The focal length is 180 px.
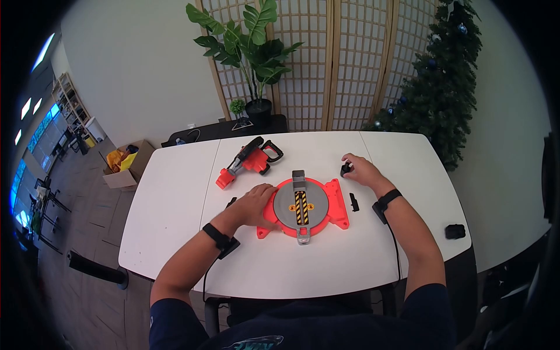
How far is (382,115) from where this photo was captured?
1.118 metres

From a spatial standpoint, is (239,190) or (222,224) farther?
(239,190)

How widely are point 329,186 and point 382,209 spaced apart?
17.0cm

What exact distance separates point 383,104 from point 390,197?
3.846 ft

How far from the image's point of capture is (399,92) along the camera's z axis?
1074 mm

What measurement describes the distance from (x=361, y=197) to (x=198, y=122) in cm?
145.2

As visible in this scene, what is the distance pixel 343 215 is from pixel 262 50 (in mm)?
985

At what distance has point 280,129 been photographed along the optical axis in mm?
1246

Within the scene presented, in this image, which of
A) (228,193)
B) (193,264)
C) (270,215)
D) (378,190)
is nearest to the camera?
(193,264)

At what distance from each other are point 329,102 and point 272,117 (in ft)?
1.419

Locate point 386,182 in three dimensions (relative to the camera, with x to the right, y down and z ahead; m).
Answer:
(0.270, 0.013, 0.415)

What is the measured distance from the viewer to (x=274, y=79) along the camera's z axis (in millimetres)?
1046

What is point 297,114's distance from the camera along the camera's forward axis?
4.324 ft

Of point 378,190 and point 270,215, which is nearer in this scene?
point 378,190

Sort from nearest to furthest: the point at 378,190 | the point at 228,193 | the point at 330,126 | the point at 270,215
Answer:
the point at 378,190 < the point at 270,215 < the point at 228,193 < the point at 330,126

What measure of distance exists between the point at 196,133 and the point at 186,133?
115mm

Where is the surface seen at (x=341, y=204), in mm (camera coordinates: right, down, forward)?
(161, 75, 479)

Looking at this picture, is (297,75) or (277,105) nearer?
(297,75)

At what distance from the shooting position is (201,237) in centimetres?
34.7

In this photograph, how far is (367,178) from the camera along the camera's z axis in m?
0.451

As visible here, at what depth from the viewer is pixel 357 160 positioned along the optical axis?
493 millimetres

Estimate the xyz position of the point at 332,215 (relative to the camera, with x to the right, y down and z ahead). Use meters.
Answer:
(0.132, 0.101, 0.463)

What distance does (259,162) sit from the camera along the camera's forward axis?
57.2 cm
